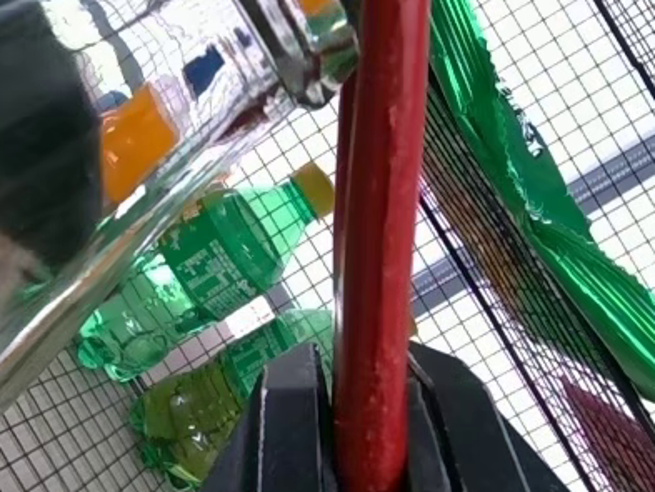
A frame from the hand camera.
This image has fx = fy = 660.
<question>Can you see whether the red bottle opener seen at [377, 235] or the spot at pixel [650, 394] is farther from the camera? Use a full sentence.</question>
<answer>Out of the red bottle opener seen at [377, 235] and the spot at pixel [650, 394], the one further from the camera is the spot at pixel [650, 394].</answer>
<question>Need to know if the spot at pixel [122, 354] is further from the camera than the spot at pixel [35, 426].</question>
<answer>yep</answer>
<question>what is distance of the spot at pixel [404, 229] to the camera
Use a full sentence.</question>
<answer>The range from the camera to the spot at pixel [404, 229] is 6.2 cm.</answer>
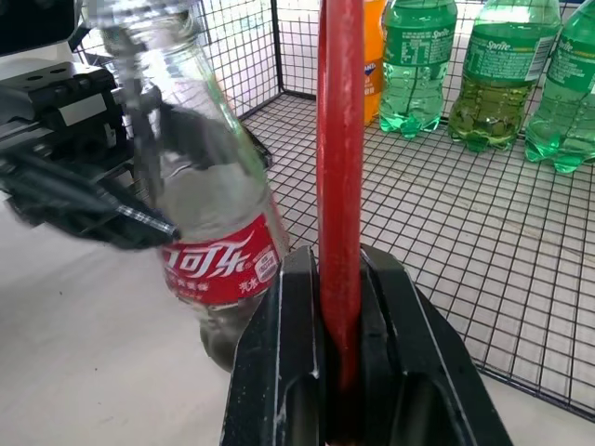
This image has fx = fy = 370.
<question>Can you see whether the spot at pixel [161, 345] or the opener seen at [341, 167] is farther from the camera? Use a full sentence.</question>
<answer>Out of the spot at pixel [161, 345] and the opener seen at [341, 167], the one further from the camera is the spot at pixel [161, 345].</answer>
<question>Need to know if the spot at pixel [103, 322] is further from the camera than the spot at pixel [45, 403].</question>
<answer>yep</answer>
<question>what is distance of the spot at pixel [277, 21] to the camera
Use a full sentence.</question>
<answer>The range from the camera to the spot at pixel [277, 21] is 41.5 cm.</answer>
